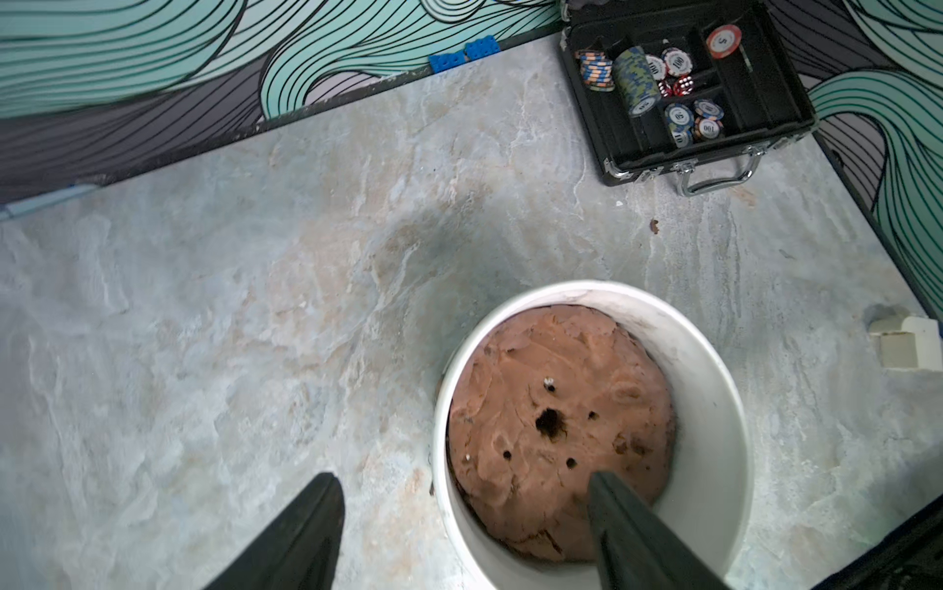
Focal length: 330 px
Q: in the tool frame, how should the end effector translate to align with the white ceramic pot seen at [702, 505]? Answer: 16.6 cm to the right, then 13.8 cm down
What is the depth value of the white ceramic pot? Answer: 23.1 cm
